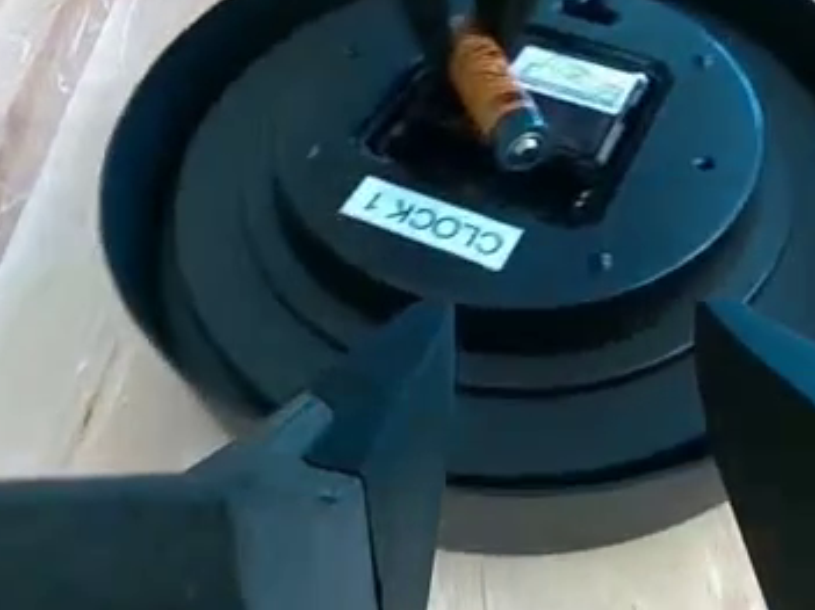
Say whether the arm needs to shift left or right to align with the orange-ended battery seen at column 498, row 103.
Left.
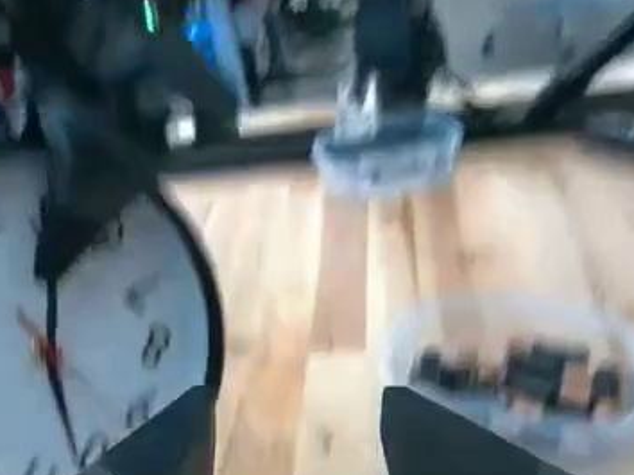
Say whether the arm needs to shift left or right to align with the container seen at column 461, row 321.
Right.
